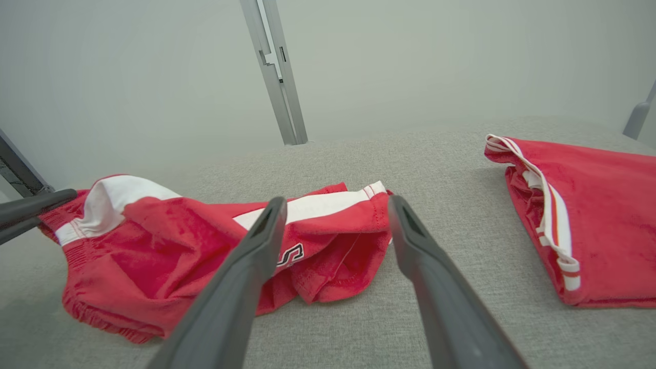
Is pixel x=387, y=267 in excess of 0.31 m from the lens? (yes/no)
No
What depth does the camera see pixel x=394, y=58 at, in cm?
That's 63.4 cm.
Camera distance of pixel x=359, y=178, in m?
The camera is 0.316 m from pixel x=359, y=178.
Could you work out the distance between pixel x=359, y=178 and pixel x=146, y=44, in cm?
approx 71.4 cm
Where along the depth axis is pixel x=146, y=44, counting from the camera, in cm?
65.1 cm, roughly.
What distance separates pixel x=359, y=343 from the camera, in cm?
The camera is 16.7 cm from pixel x=359, y=343.
